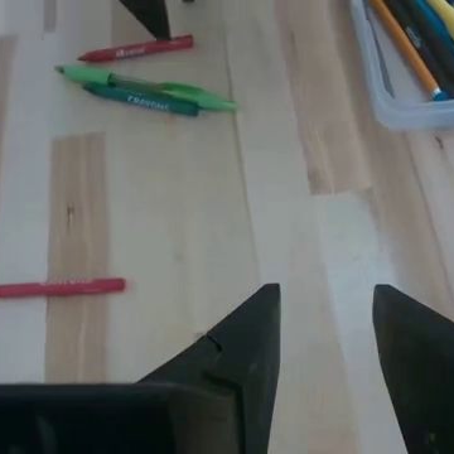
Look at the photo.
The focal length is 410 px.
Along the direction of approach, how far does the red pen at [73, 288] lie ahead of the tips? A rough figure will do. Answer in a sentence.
The approach-axis offset between the TCP and the red pen at [73, 288] is 13 cm.

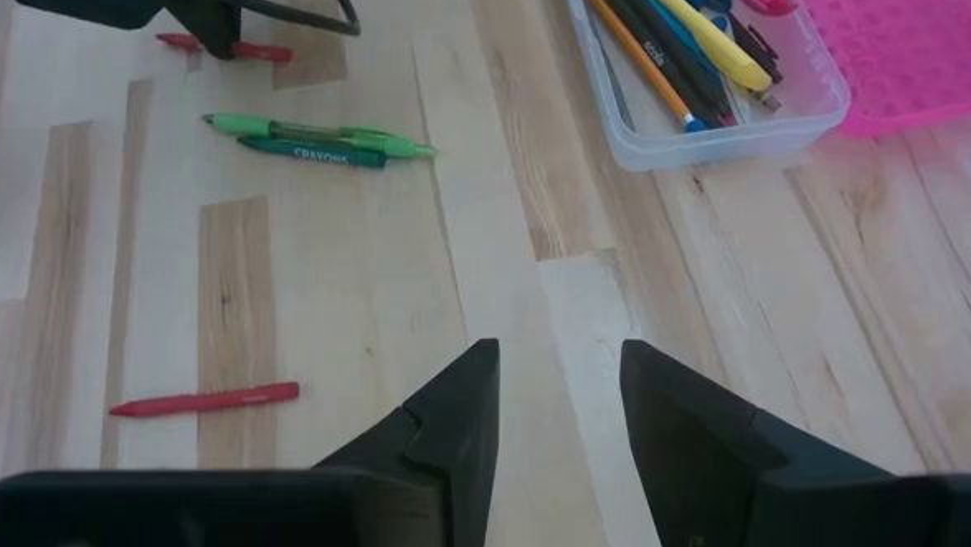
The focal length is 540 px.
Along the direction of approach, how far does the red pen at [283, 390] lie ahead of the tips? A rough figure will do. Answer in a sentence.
The approach-axis offset between the TCP and the red pen at [283, 390] is 12 cm.

